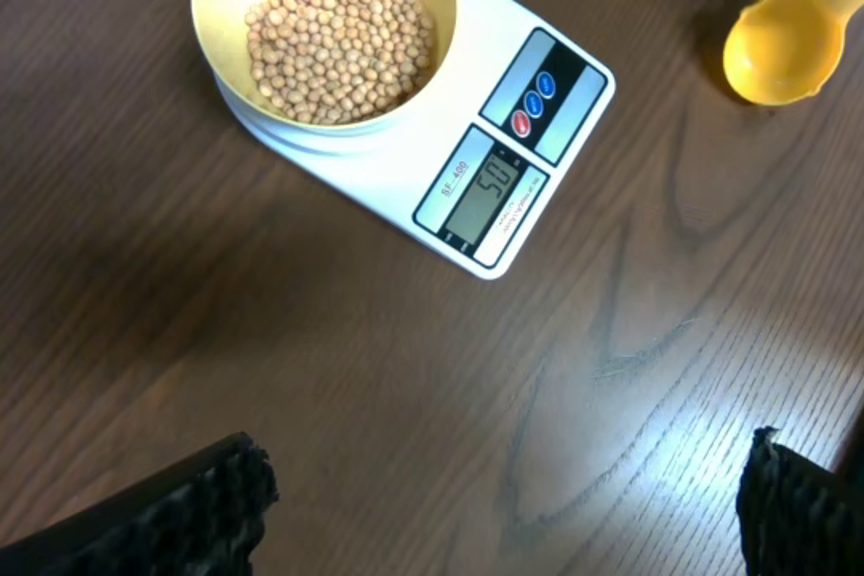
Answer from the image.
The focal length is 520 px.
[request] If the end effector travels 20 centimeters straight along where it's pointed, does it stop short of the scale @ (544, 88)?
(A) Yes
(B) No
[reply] A
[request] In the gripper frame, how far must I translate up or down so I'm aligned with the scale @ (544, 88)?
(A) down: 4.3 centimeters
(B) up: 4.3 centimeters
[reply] B
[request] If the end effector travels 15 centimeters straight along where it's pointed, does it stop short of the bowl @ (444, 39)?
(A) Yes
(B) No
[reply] A
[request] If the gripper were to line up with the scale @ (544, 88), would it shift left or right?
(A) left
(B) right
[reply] B
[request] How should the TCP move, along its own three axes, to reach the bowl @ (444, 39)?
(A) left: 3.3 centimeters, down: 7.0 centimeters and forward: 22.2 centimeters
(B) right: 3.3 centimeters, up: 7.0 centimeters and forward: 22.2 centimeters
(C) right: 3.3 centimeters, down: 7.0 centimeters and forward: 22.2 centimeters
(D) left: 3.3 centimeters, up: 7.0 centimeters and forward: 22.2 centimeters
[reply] D
